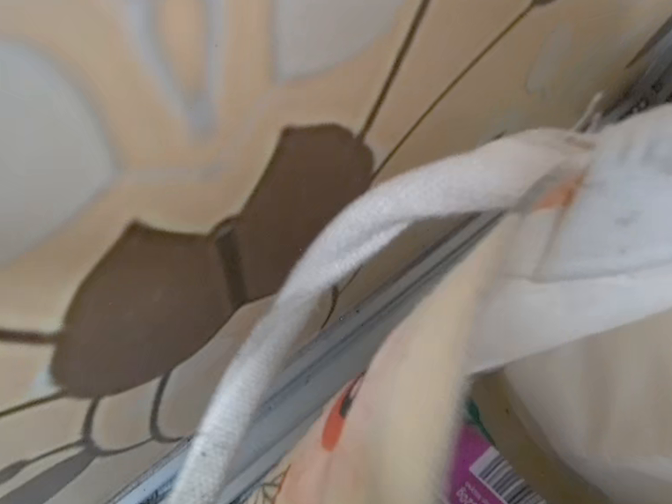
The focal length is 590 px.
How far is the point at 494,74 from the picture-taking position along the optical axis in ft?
0.910

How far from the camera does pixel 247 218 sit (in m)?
0.221

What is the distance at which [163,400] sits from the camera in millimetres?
328

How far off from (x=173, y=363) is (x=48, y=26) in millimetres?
211

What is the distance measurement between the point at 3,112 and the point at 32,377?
0.120 m

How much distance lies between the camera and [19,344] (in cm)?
18.5

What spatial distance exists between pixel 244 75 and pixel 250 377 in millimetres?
79

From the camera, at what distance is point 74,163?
13.8cm

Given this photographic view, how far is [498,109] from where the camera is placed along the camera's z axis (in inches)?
12.85

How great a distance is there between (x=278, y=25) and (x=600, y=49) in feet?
1.004

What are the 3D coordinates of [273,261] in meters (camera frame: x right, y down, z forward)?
(-0.028, 0.003, 0.277)

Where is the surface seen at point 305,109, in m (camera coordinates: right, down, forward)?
(-0.009, -0.043, 0.187)

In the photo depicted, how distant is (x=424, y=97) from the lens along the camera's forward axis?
0.241m

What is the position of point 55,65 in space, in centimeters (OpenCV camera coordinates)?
(-5.3, -3.3, 11.3)

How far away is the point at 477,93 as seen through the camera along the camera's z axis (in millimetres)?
284

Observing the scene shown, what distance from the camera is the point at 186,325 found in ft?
0.873

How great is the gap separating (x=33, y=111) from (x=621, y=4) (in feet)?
1.076

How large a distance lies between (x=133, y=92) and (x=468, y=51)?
0.494 ft
